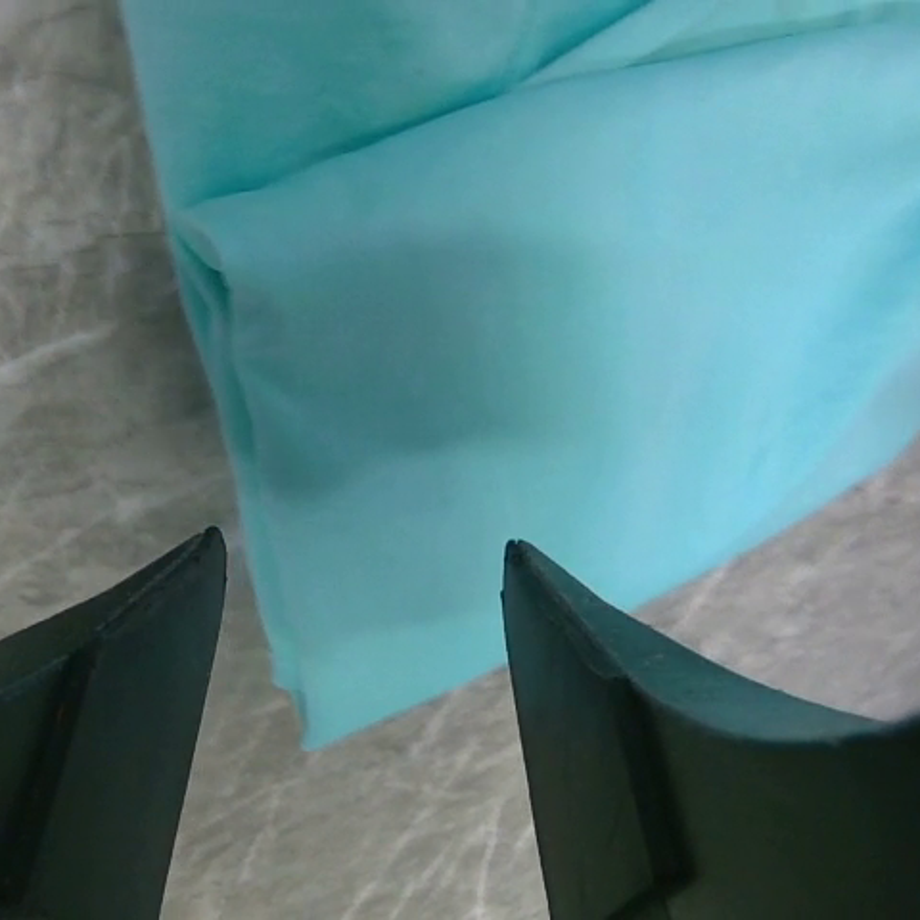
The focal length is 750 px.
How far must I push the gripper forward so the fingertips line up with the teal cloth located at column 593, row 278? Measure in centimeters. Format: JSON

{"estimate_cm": 6}

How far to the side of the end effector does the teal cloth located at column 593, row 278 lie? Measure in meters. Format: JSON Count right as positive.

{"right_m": 0.05}

